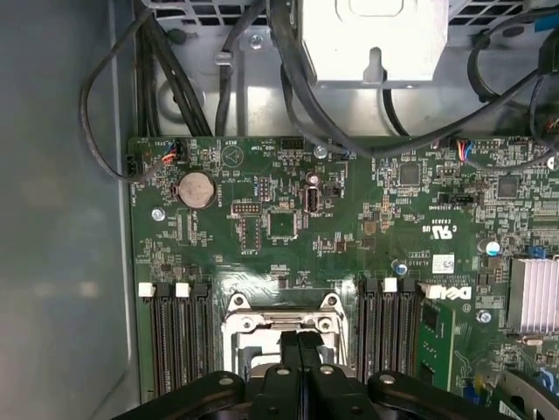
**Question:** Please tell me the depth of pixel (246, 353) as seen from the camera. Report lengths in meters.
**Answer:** Roughly 0.208 metres

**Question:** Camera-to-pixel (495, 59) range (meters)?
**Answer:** Roughly 0.208 metres

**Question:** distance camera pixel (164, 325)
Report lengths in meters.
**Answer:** Roughly 0.210 metres

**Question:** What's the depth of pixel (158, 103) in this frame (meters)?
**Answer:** Roughly 0.212 metres

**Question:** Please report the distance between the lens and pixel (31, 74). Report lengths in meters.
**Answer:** Roughly 0.125 metres

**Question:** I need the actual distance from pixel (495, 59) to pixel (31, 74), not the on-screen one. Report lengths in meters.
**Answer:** Roughly 0.241 metres

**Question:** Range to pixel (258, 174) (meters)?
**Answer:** Roughly 0.201 metres

